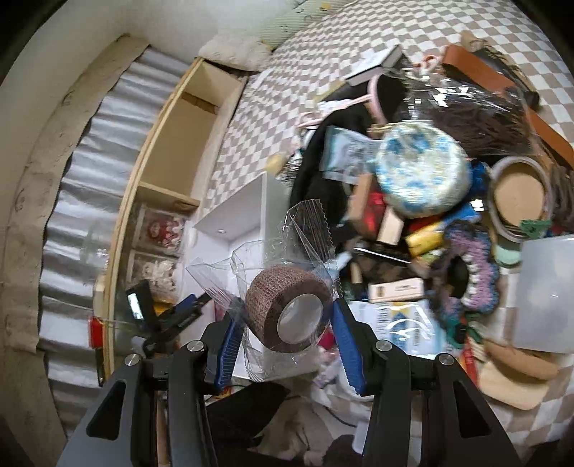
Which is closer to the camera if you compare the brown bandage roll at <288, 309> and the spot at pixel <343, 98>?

That would be the brown bandage roll at <288, 309>.

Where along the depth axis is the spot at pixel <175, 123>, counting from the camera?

Somewhere near 87.6 centimeters.

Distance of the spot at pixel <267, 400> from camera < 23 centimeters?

no

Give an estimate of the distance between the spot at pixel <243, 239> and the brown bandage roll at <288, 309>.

Somewhere around 43.7 centimeters.

